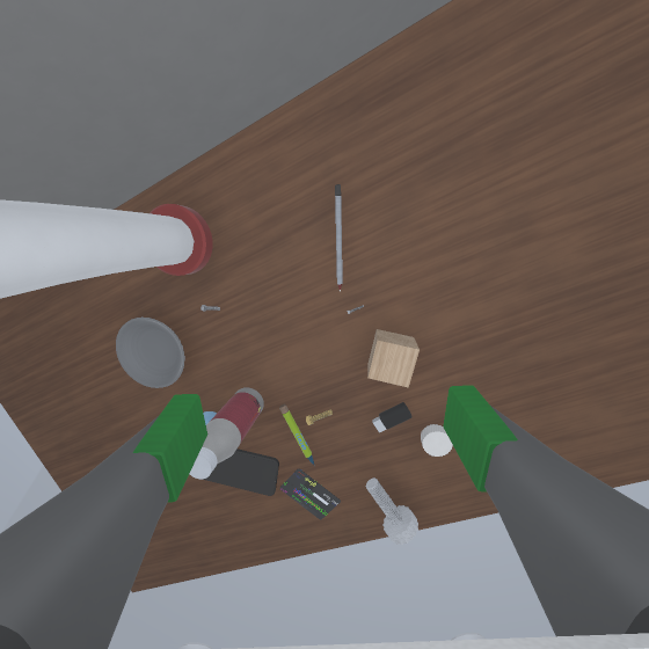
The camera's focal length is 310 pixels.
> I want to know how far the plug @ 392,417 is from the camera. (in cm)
41.3cm from the camera.
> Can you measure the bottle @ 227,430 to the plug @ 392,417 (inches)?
That's roughly 8.3in.
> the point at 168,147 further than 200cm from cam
nope
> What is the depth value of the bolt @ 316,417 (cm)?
I'd estimate 43.9cm.
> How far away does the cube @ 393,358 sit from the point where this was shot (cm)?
Estimated at 35.9cm.
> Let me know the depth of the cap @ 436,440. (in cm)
41.2cm.
